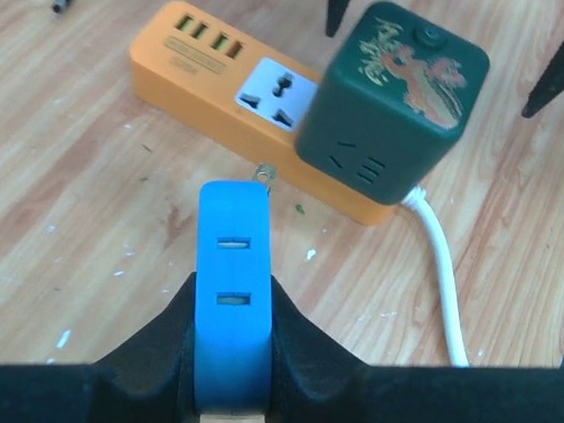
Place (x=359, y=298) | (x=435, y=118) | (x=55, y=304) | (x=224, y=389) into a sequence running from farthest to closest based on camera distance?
(x=359, y=298) > (x=55, y=304) > (x=435, y=118) > (x=224, y=389)

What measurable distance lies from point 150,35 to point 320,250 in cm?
14.2

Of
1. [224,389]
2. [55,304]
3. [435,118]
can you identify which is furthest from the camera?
[55,304]

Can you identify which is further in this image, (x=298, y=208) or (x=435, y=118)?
(x=298, y=208)

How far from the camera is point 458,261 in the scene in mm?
268

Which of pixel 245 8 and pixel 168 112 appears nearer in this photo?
pixel 168 112

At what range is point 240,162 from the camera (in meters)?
0.264

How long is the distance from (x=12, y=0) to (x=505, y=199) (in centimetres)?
31.2

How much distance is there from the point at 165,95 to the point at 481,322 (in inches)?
7.97

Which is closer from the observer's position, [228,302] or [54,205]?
[228,302]

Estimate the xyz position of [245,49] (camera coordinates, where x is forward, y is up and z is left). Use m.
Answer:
(0.256, 0.085, 0.020)

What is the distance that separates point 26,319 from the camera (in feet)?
0.682

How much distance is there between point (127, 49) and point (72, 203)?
101mm

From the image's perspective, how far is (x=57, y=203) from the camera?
0.232 metres

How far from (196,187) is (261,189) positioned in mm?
142

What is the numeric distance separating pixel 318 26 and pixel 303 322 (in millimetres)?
257

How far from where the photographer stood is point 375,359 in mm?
237

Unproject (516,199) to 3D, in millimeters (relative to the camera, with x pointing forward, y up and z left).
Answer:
(293, 7, -135)

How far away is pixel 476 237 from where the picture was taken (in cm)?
27.7

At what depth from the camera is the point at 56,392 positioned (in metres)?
0.032

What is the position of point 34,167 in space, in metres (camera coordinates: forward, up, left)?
(0.237, 0.023, 0.127)

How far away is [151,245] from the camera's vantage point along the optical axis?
0.768 ft

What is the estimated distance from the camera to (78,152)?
9.66 inches
